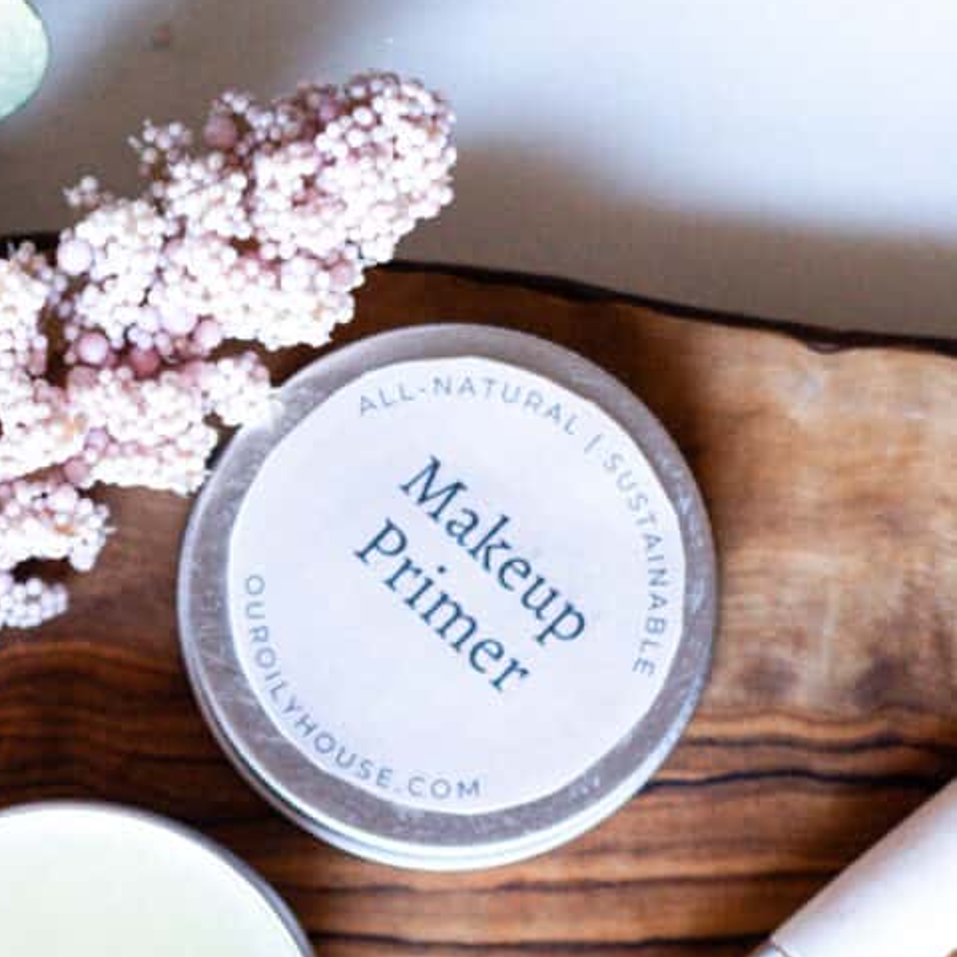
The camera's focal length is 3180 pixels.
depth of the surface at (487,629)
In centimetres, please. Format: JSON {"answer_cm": 32.1}
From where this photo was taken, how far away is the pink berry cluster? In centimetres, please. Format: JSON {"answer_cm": 30.4}
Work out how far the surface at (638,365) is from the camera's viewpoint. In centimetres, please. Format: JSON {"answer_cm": 33.3}
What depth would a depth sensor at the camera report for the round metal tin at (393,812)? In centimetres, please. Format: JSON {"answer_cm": 31.9}
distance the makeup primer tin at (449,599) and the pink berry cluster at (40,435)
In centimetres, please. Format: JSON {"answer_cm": 4.6}
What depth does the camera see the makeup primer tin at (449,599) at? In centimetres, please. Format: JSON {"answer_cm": 32.2}
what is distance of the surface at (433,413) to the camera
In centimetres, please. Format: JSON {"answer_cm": 32.4}
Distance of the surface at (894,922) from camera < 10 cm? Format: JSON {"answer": false}
